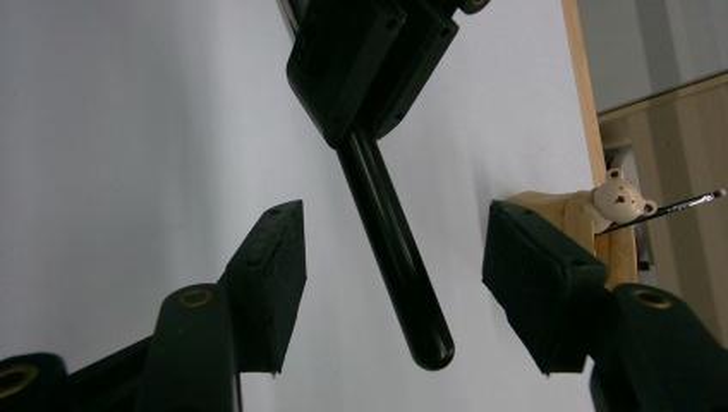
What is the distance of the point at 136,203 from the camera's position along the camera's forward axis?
165mm

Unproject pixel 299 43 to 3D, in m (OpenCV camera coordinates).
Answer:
(-0.016, -0.042, 0.096)

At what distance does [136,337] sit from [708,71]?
1536mm

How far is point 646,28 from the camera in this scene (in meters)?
1.203

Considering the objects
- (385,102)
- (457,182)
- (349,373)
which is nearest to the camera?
(385,102)

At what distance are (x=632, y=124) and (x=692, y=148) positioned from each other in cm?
18.8

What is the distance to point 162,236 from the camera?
16.9 cm

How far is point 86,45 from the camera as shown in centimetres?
16.4

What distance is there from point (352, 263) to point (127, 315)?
4.56 inches

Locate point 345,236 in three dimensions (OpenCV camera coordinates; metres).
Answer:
(-0.010, 0.018, 0.225)

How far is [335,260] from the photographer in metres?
0.218

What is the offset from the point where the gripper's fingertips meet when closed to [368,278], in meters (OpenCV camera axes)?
(-0.006, 0.038, 0.116)

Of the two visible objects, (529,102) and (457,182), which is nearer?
(457,182)

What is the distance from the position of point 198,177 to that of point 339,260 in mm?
89

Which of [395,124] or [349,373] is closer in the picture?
[395,124]

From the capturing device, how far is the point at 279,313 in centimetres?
7.5

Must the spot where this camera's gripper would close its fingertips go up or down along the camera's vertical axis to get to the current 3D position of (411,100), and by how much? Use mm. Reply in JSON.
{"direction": "up", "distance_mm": 37}

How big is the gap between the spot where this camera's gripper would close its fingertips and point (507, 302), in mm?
39

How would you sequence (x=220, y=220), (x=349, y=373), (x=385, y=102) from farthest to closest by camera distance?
(x=349, y=373)
(x=220, y=220)
(x=385, y=102)

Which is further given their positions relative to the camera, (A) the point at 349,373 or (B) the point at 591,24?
(B) the point at 591,24

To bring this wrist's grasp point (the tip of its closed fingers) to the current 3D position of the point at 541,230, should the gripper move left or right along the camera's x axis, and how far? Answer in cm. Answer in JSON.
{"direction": "right", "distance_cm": 3.0}

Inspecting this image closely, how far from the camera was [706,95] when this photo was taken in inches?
44.21

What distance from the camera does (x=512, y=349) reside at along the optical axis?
0.968 feet

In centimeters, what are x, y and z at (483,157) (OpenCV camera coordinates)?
(10.2, -4.1, 31.6)

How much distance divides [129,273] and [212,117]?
8.4 cm

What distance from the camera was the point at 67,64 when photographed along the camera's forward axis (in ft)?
0.521

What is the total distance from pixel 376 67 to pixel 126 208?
5.27 inches
